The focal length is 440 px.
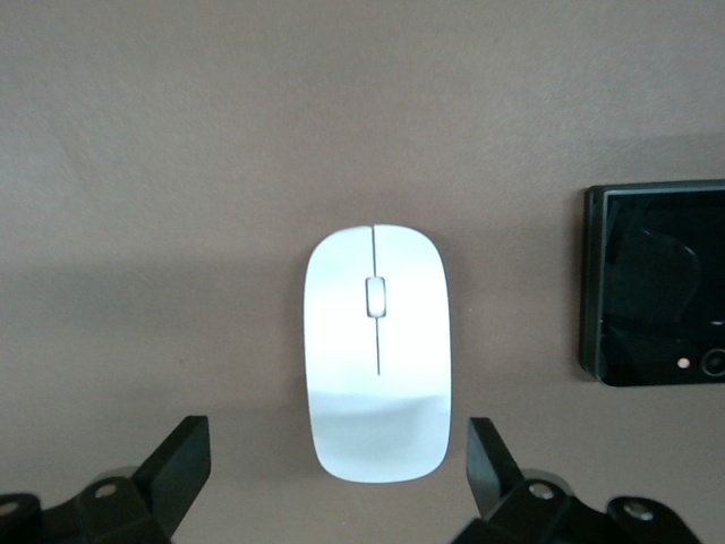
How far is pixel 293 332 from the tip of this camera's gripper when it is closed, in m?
0.052

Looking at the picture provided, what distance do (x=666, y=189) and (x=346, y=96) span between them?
0.428 ft

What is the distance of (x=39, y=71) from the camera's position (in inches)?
6.95

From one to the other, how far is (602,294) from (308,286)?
0.117m

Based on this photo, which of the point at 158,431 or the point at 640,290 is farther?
the point at 158,431

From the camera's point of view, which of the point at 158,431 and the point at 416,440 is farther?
the point at 158,431

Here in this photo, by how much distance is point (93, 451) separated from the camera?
201 millimetres

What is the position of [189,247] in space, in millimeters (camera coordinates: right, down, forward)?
(-75, -12, 187)

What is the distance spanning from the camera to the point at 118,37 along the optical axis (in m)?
0.174

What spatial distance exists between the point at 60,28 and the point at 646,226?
244 mm

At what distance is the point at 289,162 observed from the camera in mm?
181

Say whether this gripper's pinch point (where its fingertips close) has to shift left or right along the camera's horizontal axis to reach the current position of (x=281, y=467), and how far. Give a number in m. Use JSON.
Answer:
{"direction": "left", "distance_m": 0.029}

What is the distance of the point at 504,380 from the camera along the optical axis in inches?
7.62

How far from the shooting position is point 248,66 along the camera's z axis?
0.176 m

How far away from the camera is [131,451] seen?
0.201m

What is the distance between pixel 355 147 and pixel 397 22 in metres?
0.051

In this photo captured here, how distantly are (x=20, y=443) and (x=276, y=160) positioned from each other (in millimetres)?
176

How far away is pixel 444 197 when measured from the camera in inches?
7.17

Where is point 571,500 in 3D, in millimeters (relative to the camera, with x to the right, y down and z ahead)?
(49, 53, 104)

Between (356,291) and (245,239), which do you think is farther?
(245,239)

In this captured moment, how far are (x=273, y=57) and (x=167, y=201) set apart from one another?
2.90 inches

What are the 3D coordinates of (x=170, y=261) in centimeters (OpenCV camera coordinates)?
(-8.4, -0.7, 18.8)

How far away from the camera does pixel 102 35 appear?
17.4cm

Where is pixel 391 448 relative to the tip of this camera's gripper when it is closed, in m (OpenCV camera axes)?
(0.020, 0.006, 0.010)

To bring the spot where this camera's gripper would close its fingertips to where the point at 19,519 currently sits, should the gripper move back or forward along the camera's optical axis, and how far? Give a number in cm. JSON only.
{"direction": "back", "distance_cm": 7.0}
